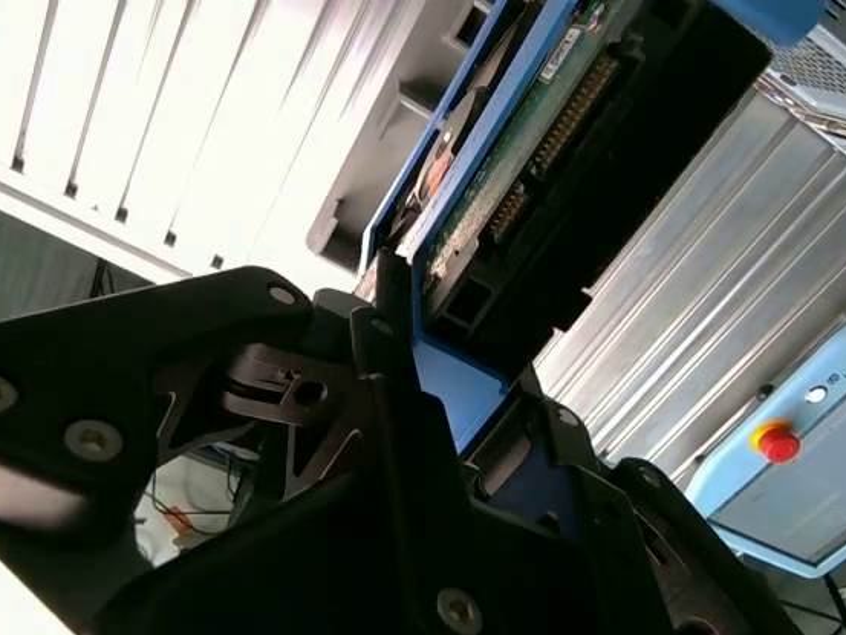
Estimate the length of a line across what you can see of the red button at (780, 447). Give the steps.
Actual size ≈ 3.2 cm
Edge pixels: (765, 432), (791, 458)
Size in pixels = √((791 - 765)² + (458 - 432)²) = 37 px
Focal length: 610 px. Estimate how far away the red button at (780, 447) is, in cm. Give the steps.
Distance = focal length × actual size / size in pixels = 610 × 3.2 / 37 = 52.8 cm
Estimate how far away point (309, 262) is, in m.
0.48
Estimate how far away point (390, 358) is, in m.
0.11
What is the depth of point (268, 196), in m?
0.46
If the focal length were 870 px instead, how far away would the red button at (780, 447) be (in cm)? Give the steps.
Distance = focal length × actual size / size in pixels = 870 × 3.2 / 37 = 75.2 cm
